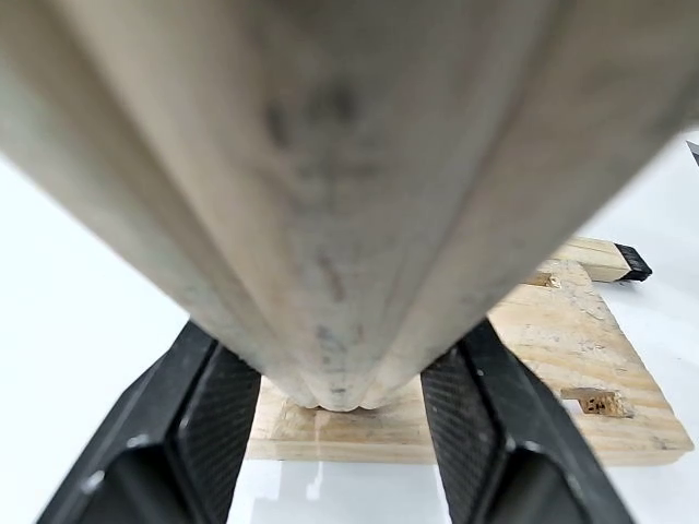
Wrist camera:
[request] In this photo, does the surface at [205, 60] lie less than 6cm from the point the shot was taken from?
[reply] yes
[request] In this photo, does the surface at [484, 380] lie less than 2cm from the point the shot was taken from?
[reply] no
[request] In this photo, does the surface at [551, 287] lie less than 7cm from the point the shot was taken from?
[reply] no
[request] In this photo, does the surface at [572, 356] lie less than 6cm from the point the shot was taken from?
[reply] no
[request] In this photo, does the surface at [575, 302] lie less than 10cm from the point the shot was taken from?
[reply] no
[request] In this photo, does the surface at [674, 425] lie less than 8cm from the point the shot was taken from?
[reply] no
